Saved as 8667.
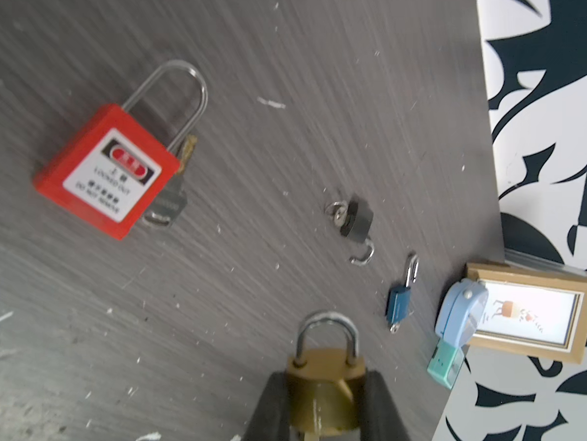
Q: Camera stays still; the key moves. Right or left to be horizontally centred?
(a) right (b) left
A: a
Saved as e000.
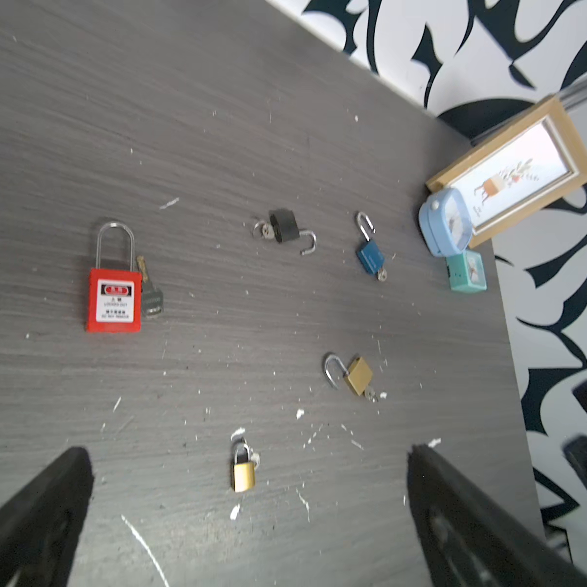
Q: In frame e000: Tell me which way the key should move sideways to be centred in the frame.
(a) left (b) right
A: b
